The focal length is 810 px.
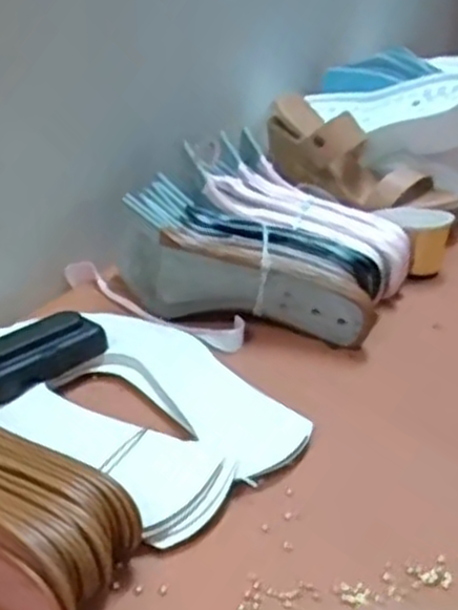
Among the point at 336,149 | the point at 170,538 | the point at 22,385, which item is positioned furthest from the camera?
the point at 336,149

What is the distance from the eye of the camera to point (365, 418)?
0.558m

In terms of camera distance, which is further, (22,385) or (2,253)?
(2,253)

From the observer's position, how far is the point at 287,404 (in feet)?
1.867

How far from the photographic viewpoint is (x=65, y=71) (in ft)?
2.335

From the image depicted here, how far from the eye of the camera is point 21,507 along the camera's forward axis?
0.400 metres

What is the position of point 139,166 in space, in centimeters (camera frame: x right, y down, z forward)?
(-8.5, -13.1, 76.2)

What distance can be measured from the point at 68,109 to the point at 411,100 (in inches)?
14.41

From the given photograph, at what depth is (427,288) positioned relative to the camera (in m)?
0.732

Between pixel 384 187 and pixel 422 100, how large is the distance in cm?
10.6

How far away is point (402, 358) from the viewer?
2.087 feet

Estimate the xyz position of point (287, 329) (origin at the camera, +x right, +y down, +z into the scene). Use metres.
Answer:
(0.047, 0.020, 0.658)

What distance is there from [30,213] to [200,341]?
199mm

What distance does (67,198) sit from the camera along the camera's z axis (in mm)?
714

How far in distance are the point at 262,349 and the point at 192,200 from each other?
150 mm

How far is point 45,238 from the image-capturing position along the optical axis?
0.703 metres

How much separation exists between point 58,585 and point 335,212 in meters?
0.466

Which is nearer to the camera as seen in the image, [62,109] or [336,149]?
[62,109]

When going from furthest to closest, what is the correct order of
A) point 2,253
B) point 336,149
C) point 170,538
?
point 336,149 → point 2,253 → point 170,538

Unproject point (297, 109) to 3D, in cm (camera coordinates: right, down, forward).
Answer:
(7.4, -21.1, 87.3)

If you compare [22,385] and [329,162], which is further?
[329,162]

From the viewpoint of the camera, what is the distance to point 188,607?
0.417 meters

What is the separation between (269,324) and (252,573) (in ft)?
0.852
